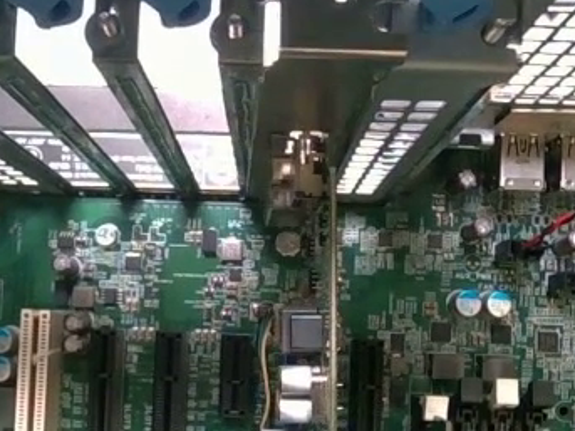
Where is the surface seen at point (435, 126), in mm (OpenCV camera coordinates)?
(30, -18, 141)

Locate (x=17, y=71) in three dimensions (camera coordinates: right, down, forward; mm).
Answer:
(-47, -25, 116)

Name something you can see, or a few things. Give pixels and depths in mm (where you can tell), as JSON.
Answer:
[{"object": "motherboard", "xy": [188, 245], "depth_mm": 213}, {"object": "gpu", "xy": [292, 371]}]

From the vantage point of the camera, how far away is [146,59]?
0.376ft

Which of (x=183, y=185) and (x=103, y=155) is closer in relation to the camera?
(x=103, y=155)

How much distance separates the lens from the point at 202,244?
0.698 feet

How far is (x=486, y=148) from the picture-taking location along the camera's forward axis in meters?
0.198

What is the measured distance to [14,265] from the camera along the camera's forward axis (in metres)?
0.209

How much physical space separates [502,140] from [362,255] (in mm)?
53

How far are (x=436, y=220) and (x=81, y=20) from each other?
13.9 centimetres

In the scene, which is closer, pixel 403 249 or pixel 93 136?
pixel 93 136

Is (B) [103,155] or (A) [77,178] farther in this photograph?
(A) [77,178]

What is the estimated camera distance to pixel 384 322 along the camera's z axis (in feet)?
0.691

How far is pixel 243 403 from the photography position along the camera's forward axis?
0.202 m

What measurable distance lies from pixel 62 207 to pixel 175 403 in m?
0.074

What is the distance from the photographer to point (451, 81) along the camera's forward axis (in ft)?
0.377

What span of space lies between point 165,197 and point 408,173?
0.259 feet

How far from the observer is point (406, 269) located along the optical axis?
214 mm
